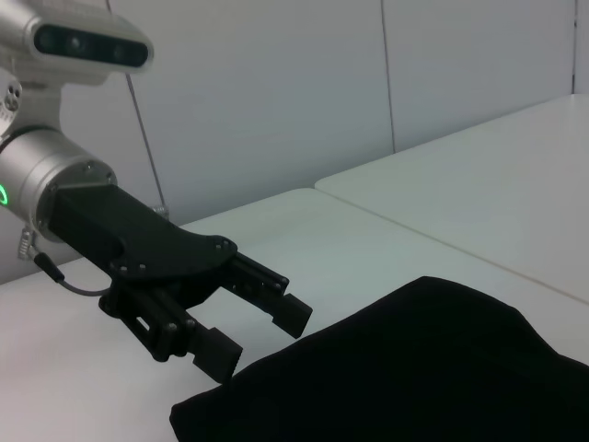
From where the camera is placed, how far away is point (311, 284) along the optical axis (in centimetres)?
54.6

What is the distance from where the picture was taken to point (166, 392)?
42.9cm

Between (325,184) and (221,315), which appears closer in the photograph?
(221,315)

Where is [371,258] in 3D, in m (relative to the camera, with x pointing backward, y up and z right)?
(-0.578, -0.037, 0.074)

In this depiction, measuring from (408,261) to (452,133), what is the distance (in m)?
0.477

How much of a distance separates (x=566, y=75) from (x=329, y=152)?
1.555ft

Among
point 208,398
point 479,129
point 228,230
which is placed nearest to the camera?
point 208,398

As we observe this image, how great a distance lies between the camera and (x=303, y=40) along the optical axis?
805mm

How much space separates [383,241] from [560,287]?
19.2 cm

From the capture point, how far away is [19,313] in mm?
588

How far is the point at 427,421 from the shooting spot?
35.8 centimetres

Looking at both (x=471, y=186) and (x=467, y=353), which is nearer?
(x=467, y=353)

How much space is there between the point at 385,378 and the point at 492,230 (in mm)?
257

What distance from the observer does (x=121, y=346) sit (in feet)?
1.636

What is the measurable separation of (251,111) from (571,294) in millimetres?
501

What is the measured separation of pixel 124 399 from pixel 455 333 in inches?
10.18

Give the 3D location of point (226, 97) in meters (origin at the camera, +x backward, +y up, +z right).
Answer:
(-0.783, 0.176, -0.103)

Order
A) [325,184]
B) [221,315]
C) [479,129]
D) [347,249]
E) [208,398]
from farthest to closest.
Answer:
1. [479,129]
2. [325,184]
3. [347,249]
4. [221,315]
5. [208,398]

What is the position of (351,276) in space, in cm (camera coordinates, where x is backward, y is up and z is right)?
(-54.9, -5.3, 5.0)

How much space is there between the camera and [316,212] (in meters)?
0.725

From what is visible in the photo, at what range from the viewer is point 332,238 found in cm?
63.8

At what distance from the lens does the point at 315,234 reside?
2.163 ft

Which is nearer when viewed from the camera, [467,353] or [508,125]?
[467,353]
